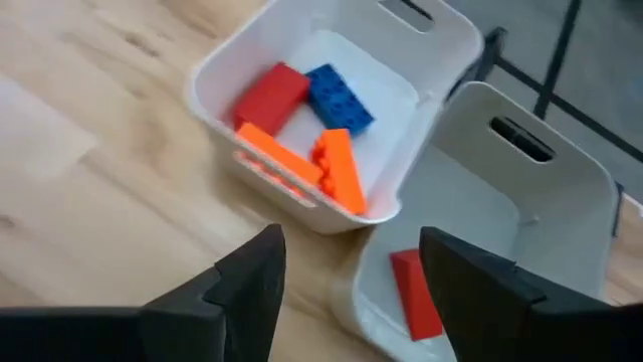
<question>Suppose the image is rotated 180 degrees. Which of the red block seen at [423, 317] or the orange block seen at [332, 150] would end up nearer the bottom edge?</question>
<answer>The orange block</answer>
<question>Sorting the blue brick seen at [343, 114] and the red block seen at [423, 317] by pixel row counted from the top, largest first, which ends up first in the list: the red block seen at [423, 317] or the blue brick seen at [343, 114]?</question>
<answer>The red block</answer>
